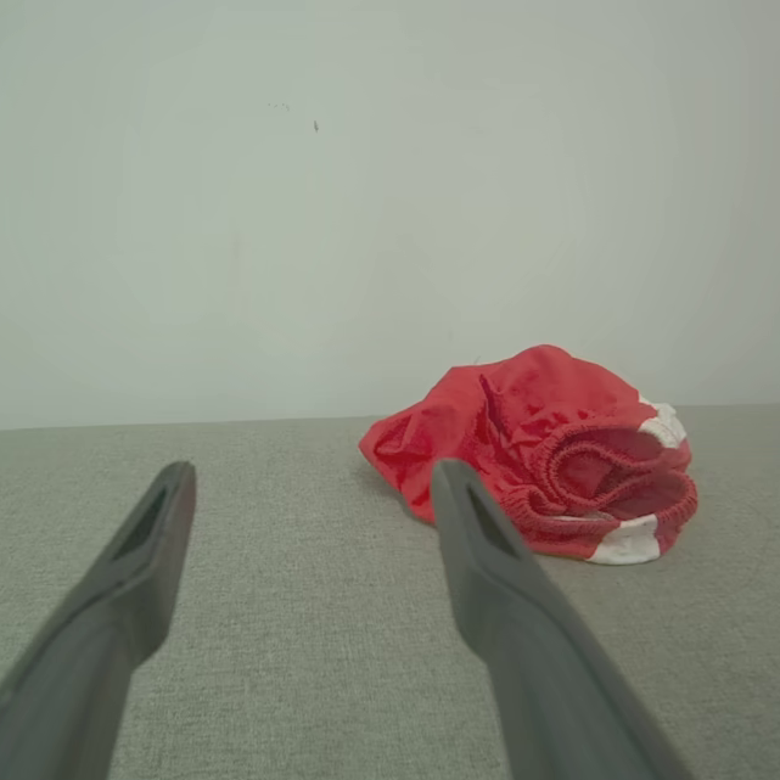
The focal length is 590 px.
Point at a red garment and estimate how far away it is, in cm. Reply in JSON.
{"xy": [573, 445], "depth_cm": 33.0}
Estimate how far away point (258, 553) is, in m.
0.335
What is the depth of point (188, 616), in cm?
29.4
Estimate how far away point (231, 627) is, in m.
0.288
